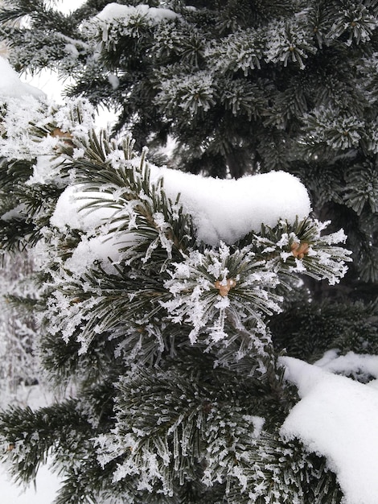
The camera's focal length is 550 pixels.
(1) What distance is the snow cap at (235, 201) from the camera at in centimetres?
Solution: The depth is 43 cm.
